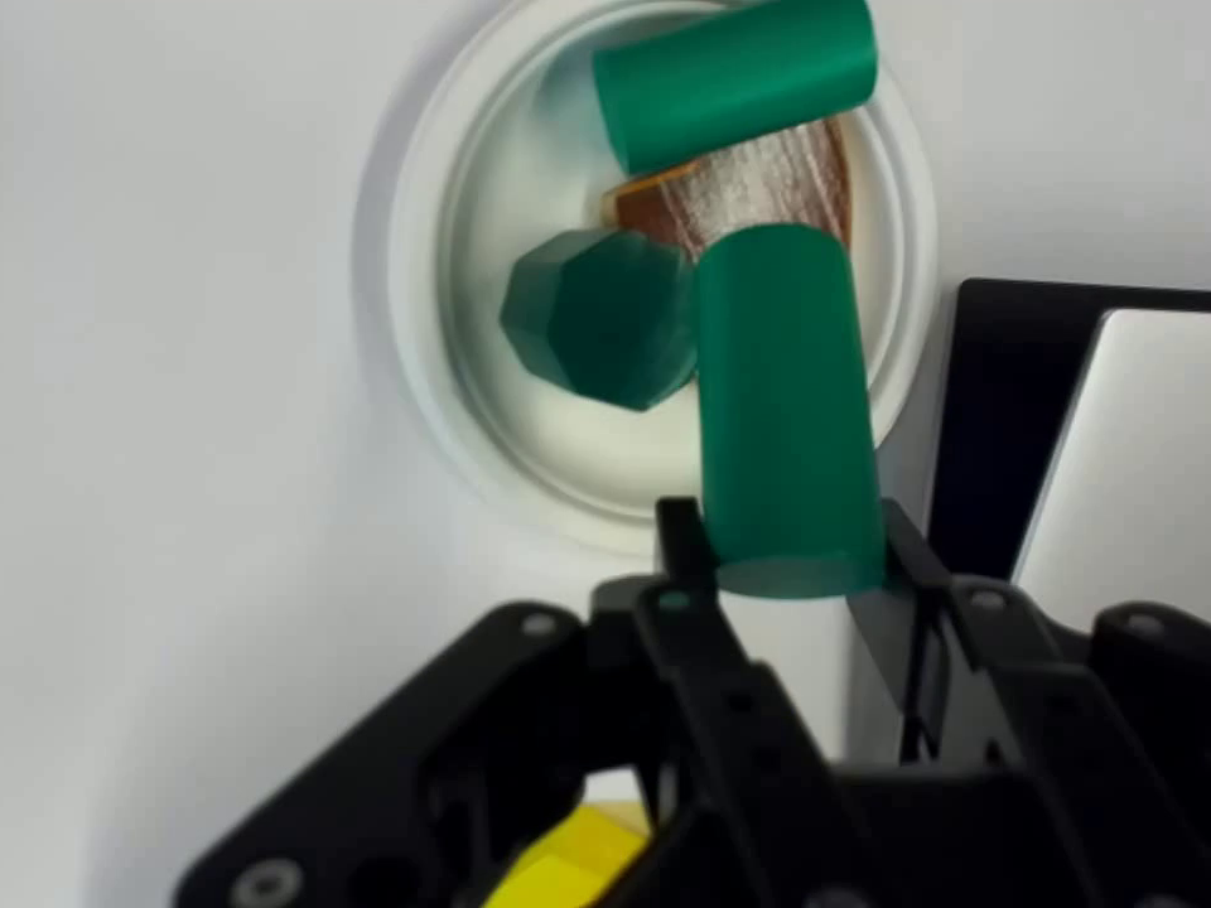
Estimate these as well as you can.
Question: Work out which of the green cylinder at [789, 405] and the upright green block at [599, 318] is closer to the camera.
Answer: green cylinder

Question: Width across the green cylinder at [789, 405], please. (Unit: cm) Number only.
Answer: 2.9

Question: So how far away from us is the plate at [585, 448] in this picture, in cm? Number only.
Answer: 24.8

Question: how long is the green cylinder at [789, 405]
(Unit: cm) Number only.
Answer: 6.6

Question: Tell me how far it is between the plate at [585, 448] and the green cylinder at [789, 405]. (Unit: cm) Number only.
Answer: 10.2

